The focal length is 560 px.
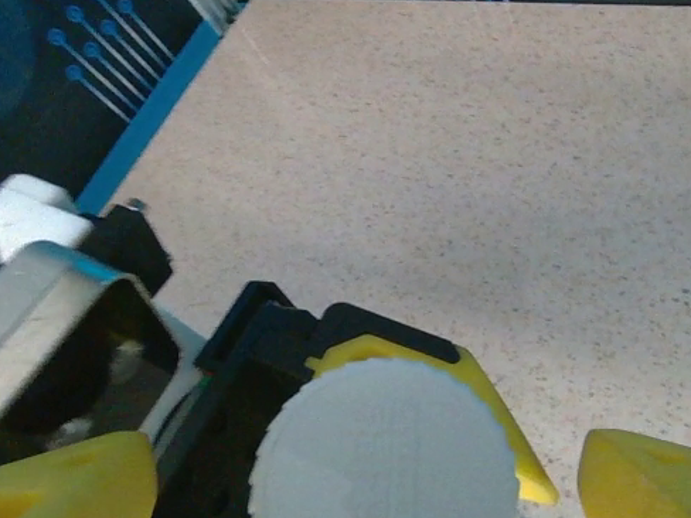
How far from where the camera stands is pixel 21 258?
0.352ft

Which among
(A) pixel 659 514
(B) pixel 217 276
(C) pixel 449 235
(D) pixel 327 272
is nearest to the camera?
(A) pixel 659 514

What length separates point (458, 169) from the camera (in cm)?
47.9

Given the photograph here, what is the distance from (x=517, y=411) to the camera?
0.369m

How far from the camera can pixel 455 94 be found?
520 millimetres

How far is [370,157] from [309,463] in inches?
18.24

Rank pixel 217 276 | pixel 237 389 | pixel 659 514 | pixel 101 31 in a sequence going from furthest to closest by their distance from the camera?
1. pixel 101 31
2. pixel 217 276
3. pixel 237 389
4. pixel 659 514

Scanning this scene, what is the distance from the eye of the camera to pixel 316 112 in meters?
0.590

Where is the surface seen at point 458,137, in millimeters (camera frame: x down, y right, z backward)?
(-109, 101, -495)

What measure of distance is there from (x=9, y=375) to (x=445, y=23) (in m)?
0.568

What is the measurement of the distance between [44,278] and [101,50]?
69.5cm

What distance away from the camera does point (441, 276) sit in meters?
0.439

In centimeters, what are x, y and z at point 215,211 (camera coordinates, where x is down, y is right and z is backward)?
(-5.0, -13.6, -58.6)

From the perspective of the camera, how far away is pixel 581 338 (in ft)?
1.222

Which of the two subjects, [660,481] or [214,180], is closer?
[660,481]

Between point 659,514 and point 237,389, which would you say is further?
point 237,389

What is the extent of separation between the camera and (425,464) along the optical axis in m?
0.083

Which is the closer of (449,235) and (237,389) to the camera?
(237,389)

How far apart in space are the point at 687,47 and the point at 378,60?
0.287m

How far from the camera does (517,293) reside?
0.406m

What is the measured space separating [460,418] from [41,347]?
0.236ft

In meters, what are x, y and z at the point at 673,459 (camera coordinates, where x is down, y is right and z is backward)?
(0.028, 0.046, -0.077)

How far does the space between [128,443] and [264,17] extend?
28.52 inches
